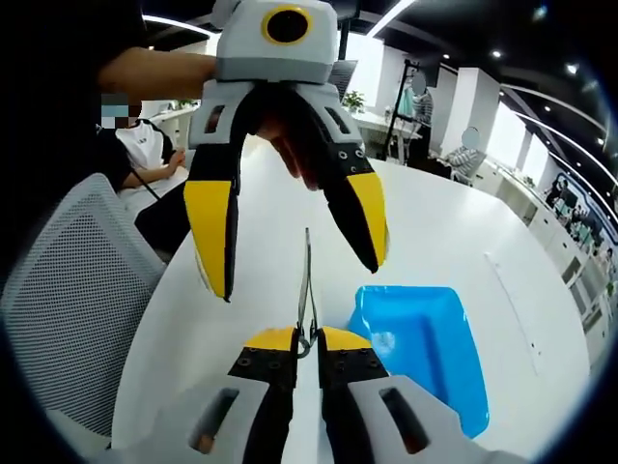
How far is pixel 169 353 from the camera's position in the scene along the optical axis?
14.2cm

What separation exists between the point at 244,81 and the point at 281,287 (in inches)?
8.06

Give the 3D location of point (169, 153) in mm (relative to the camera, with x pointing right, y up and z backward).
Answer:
(-695, 411, -771)

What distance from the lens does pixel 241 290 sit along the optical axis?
218 mm

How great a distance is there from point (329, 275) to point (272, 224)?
12.4 cm

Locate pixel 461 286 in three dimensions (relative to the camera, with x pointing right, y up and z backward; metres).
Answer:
(0.239, -0.080, -0.253)

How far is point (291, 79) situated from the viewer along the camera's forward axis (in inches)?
4.17

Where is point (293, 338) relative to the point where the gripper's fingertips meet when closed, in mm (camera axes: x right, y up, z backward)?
(-13, 11, 33)

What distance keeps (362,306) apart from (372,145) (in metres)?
2.75

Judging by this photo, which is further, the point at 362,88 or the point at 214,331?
the point at 362,88

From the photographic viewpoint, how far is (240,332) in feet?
0.59

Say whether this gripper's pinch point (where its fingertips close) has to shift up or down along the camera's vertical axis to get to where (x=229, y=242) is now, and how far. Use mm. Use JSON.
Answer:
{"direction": "up", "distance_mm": 60}

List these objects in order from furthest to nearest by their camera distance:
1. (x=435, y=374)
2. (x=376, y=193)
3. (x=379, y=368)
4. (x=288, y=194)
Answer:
(x=288, y=194) > (x=435, y=374) > (x=376, y=193) > (x=379, y=368)

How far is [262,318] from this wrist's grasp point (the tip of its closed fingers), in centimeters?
9.1

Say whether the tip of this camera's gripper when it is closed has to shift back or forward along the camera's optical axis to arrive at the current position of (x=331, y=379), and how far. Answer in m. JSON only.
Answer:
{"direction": "back", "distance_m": 0.064}

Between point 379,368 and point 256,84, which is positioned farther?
point 256,84

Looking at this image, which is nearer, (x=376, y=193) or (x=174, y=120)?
(x=376, y=193)

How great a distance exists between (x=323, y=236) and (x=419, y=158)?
2218 mm

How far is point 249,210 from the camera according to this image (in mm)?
338

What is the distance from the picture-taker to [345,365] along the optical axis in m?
0.07

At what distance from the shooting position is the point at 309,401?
13.5 centimetres

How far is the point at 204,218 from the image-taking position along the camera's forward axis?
0.07 metres

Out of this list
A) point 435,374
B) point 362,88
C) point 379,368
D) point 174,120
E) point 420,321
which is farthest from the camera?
point 362,88

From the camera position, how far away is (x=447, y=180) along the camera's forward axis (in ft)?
2.17

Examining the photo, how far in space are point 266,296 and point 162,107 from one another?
13.098ft

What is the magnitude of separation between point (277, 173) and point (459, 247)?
0.43m

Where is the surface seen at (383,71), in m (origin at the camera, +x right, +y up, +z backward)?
(1.418, 3.187, -2.784)
